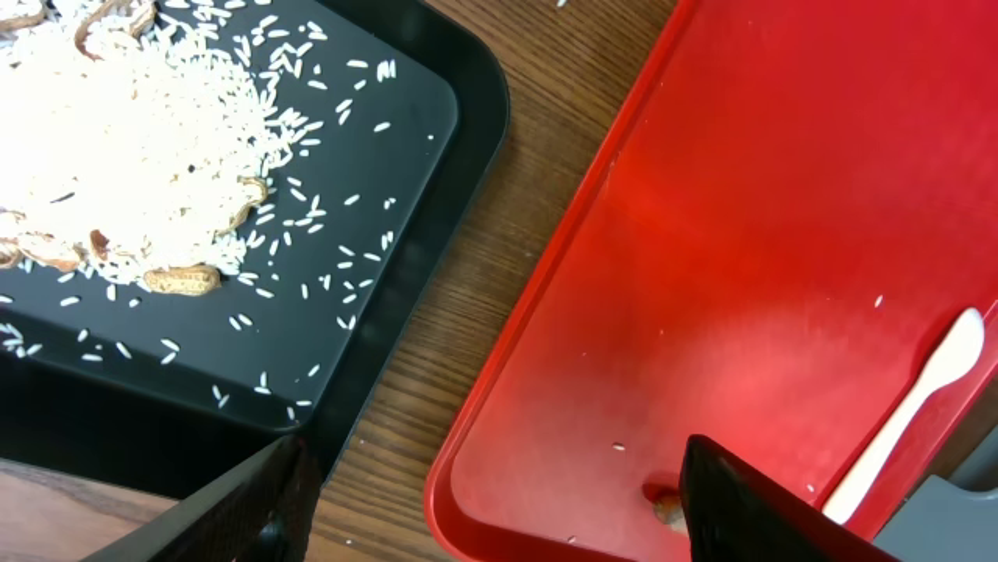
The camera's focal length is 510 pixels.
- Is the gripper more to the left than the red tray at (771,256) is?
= yes
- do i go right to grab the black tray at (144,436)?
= no
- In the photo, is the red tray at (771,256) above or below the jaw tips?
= above
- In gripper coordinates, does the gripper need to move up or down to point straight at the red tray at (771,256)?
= down
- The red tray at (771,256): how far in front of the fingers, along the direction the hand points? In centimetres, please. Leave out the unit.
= 16.5
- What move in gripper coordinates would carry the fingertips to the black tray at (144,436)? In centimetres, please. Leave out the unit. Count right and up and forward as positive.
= [-13.4, -6.3, 7.3]
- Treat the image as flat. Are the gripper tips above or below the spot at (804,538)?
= above
